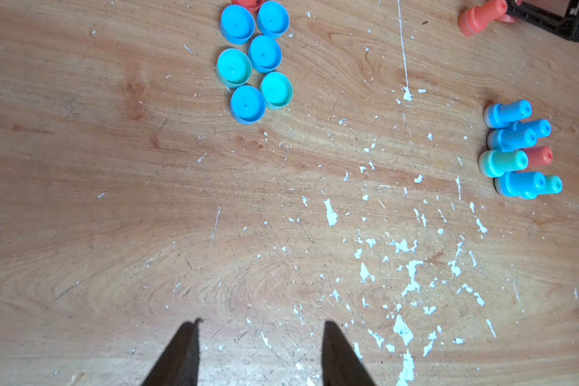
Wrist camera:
If this image were shown on a transparent display and viewed from its back, is the blue cap at <271, 14> to the left or right of the orange cap at <478, 16>?
right
For the orange cap at <478, 16> to be deleted by the crop, which half of the frame should be trimmed off, right or left?
right
